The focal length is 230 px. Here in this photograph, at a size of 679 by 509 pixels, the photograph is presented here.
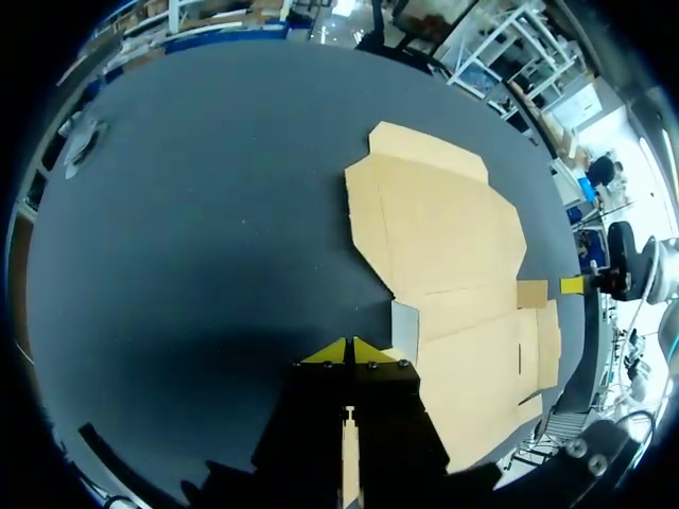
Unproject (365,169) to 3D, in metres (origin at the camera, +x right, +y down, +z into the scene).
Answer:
(0.015, -0.083, 0.186)

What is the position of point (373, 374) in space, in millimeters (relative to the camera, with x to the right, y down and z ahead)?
(9, 42, 74)

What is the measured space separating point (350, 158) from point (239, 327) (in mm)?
170

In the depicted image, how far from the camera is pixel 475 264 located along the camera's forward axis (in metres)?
0.210

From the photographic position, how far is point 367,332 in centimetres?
15.9

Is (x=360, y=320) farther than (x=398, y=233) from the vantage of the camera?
No

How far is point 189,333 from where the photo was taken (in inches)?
4.68

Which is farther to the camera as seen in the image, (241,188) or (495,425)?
(495,425)

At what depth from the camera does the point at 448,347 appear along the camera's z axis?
0.585 feet

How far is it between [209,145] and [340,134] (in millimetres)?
127

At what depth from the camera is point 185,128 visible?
0.146 m

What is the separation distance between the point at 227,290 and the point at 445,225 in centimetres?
20.1

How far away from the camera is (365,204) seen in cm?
17.4

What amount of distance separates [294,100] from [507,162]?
1.257ft

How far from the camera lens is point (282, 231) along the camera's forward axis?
0.514ft

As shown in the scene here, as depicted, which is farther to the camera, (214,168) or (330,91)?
(330,91)

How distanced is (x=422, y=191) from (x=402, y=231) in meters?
0.058

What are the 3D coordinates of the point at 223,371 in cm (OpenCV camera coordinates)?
(-8.5, 7.5, 12.1)

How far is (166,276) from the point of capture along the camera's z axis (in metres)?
0.121

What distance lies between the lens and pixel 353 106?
214 mm

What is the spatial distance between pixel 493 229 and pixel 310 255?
8.96 inches
